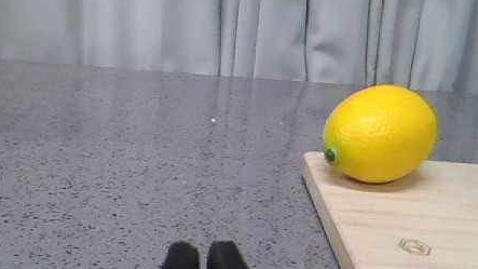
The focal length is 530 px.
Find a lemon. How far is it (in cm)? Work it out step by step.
Position in the image: (380, 133)
Opposite edges: (324, 133), (436, 133)
Apparent span = 436 - 324 = 112 px
Real span ~ 7.6 cm
Depth = focal length * real span / apparent span = 530 * 7.6 / 112 = 36.0 cm
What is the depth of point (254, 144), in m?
0.496
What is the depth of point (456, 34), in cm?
72.1
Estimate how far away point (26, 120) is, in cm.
50.9
